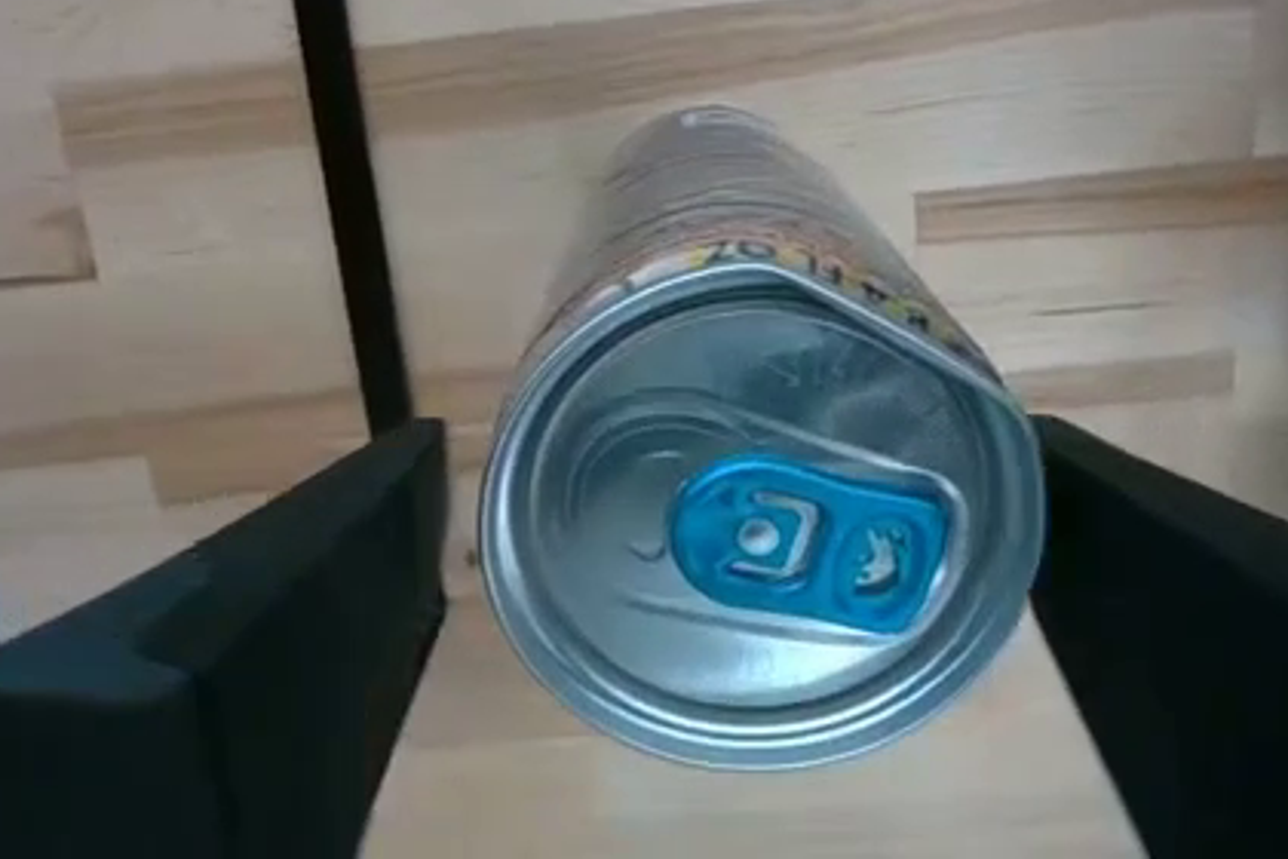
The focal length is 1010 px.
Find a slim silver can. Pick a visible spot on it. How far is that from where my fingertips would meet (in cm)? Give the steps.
Where the fingertips would meet: pixel (752, 478), depth ≈ 10.9 cm
Slim silver can: pixel (765, 477), depth ≈ 9.1 cm
Ahead = object depth - fingertip depth = 9.1 - 10.9 = -1.8 cm
Right of the fingertips ≈ -0.1 cm
Down from the fingertips ≈ -0.3 cm
Straight-line distance = √(ahead² + right² + down²) = √((-1.8)² + (-0.1)² + (-0.3)²) = 1.8 cm
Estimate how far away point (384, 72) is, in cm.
21.9
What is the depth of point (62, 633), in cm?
6.3
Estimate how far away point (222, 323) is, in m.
0.234
